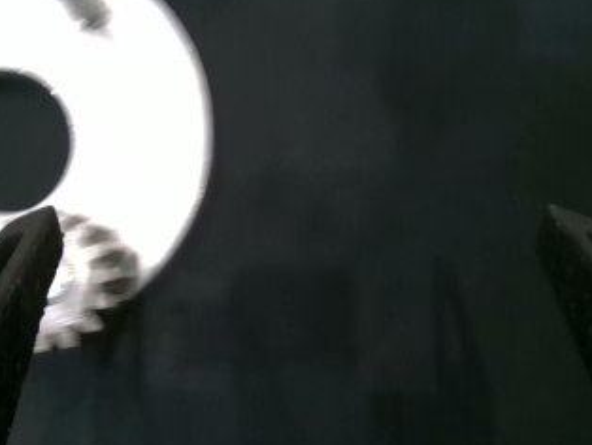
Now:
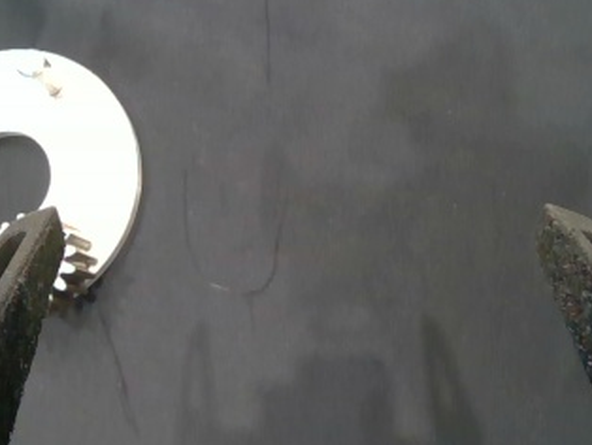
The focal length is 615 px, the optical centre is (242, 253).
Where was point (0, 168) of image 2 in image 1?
[0, 122]
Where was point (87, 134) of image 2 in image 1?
[134, 89]
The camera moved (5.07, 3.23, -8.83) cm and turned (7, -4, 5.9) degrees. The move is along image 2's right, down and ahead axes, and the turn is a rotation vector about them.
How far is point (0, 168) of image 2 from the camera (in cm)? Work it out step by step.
Same point in image 1: (0, 122)
Lens distortion: small
Without the rotation = (0, 122) rotated by (-7, 4, -5.9) degrees = (44, 223)
Disparity in y = 223 - 168 = 55 px
Pixels from centre = 223 - 253 = -30 px
Depth = (focal length * move down - pixels from centre * move ahead) / disparity = (615 * 3.23 - (-30) * (-8.83)) / 55 = (1986.45 - 264.9) / 55 = 1721.55 / 55 = 31.3 cm
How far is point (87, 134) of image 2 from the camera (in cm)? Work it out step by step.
Same point in image 1: (134, 89)
Lens distortion: small
Without the rotation = (134, 89) rotated by (-7, 4, -5.9) degrees = (168, 178)
Disparity in x = 168 - 87 = 81 px
Pixels from centre = 168 - 242 = -74 px
Depth = (focal length * move right - pixels from centre * move ahead) / disparity = (615 * 5.07 - (-74) * (-8.83)) / 81 = (3118.05 - 653.42) / 81 = 2464.63 / 81 = 30.4 cm
